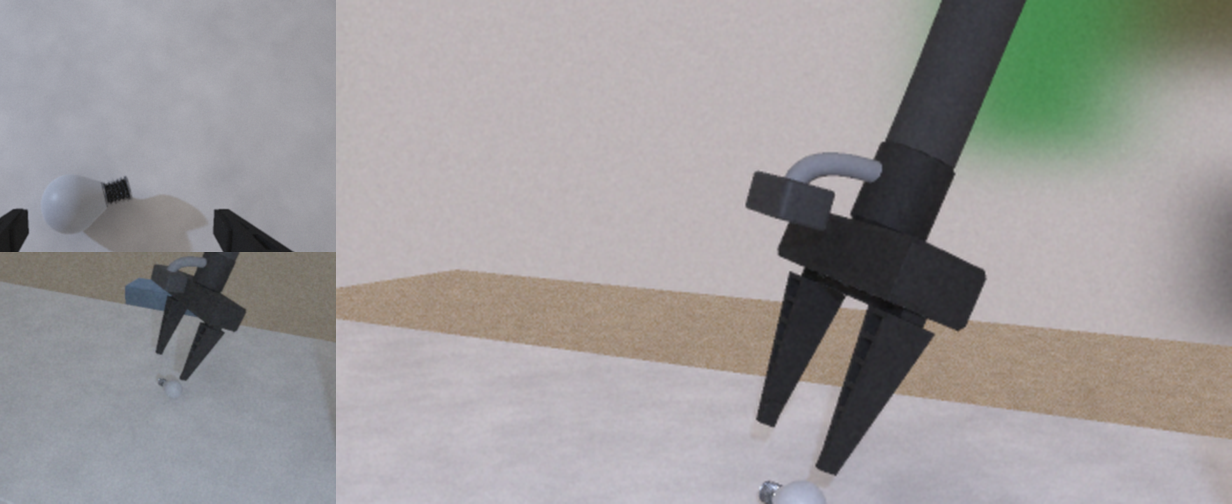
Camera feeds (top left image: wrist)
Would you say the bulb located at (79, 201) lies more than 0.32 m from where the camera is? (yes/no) no
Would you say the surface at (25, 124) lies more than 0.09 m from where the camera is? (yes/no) yes
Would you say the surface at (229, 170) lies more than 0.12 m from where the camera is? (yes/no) yes
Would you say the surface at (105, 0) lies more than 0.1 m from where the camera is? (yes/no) yes
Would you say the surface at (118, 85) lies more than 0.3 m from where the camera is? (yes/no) no
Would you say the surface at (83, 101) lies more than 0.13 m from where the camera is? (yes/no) yes
